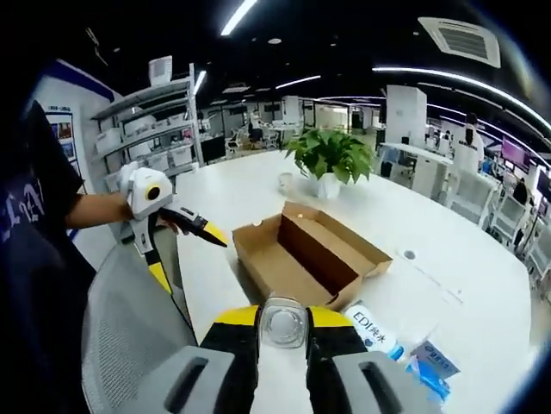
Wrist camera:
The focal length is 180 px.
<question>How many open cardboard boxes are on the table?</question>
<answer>There is one open cardboard box on the table.</answer>
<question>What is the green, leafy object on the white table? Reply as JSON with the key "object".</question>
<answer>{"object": "potted plant"}</answer>
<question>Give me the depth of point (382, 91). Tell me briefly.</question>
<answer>Approximately 3.90 metres.</answer>
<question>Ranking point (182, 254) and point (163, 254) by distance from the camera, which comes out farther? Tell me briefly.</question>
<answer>Point (163, 254) lies farther out.</answer>
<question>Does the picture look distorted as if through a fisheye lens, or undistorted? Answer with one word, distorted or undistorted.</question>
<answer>Distorted</answer>
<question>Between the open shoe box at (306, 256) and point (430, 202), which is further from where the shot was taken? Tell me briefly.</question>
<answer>It would be point (430, 202).</answer>
